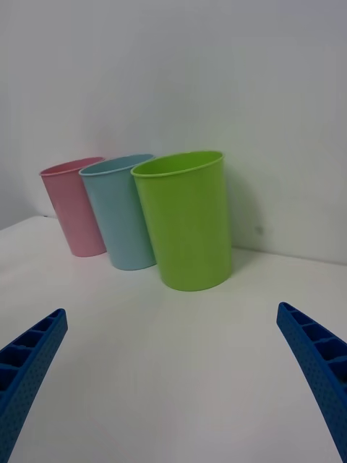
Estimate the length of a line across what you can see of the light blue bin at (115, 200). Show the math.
Physical span: about 25.6 cm
Opposite edges: (116, 159), (118, 268)
Span in pixels = sqrt((118 - 116)^2 + (268 - 159)^2) = 109 px
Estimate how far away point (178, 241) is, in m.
0.480
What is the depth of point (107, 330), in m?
0.467
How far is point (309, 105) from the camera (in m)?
0.434
